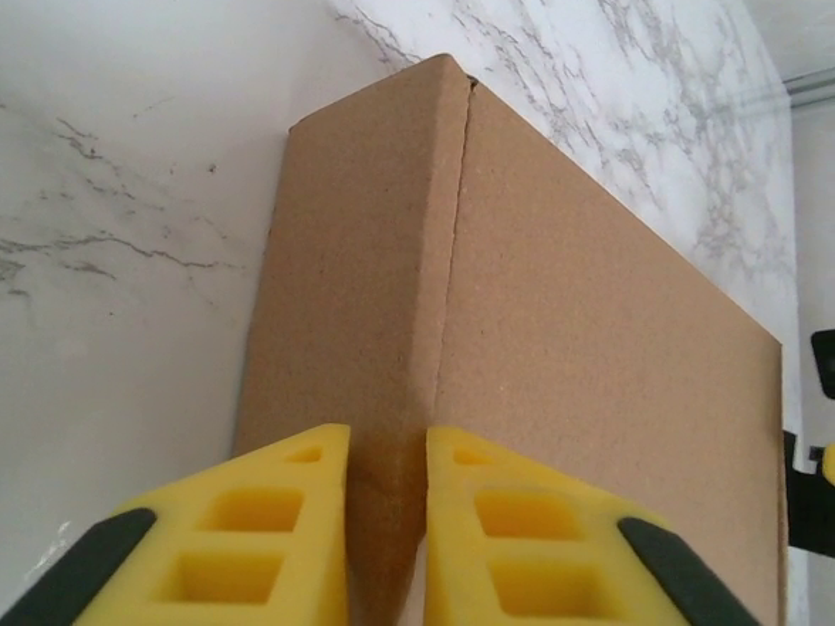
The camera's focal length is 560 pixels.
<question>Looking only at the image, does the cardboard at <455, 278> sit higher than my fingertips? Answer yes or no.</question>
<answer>yes</answer>
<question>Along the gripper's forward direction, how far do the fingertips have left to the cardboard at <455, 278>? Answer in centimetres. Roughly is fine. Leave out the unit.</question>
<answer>2</answer>
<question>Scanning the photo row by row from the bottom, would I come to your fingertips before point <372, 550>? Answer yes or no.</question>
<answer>no</answer>
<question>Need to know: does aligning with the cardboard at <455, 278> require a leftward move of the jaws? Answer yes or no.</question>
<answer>no</answer>
